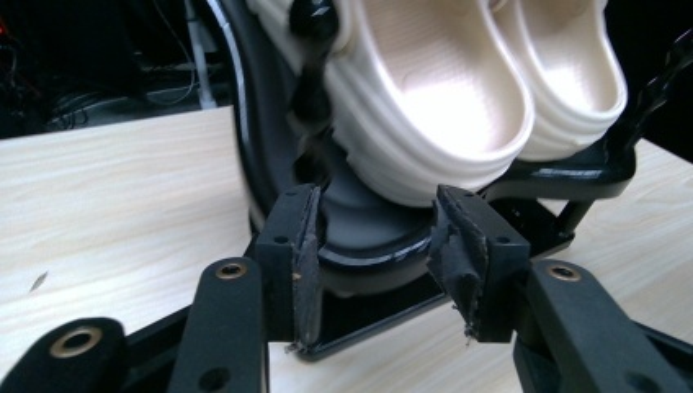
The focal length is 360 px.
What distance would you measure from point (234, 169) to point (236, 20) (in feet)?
0.614

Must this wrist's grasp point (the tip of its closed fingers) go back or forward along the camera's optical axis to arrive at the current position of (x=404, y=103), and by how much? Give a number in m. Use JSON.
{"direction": "forward", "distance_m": 0.047}

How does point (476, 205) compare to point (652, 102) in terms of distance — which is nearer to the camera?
point (476, 205)

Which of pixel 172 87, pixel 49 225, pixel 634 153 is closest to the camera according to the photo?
pixel 634 153

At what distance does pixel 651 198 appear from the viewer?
0.392m

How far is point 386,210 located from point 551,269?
119mm

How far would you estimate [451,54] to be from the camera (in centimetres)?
19.7

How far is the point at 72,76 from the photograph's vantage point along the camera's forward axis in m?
1.545

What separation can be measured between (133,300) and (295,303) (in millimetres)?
237

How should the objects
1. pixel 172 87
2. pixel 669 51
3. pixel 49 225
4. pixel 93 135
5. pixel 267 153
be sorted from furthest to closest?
pixel 172 87 → pixel 93 135 → pixel 49 225 → pixel 669 51 → pixel 267 153

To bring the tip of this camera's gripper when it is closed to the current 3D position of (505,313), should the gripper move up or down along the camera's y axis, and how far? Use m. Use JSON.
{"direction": "down", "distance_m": 0.019}

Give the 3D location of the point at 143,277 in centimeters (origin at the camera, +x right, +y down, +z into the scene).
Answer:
(-15.6, 6.2, 27.0)

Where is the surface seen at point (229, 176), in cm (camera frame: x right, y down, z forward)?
(-12.1, -2.2, 36.7)

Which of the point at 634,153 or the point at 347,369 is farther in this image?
the point at 634,153

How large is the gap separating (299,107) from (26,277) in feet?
0.920

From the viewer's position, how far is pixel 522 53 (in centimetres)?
19.7

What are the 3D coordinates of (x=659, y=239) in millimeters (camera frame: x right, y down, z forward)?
(305, 42, 343)

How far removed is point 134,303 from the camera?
0.834 ft

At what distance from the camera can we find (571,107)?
0.194 meters

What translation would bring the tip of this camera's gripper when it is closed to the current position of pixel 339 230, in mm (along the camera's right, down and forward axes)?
(-13, 9, 59)

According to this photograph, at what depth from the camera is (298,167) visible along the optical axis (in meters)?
0.138

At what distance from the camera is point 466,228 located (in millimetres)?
89

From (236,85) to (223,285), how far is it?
0.509ft

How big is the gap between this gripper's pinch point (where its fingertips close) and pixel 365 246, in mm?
58

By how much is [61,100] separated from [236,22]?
1722 millimetres

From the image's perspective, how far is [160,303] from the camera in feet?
0.838

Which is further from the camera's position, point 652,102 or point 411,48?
point 652,102
